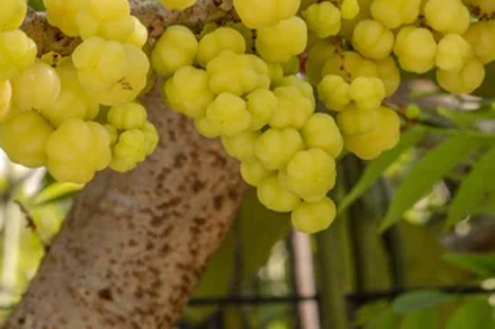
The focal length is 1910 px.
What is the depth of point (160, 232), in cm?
84.1
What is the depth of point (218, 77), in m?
0.622
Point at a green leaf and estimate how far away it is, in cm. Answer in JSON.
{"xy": [428, 174], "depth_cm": 83.6}
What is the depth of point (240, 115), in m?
0.619
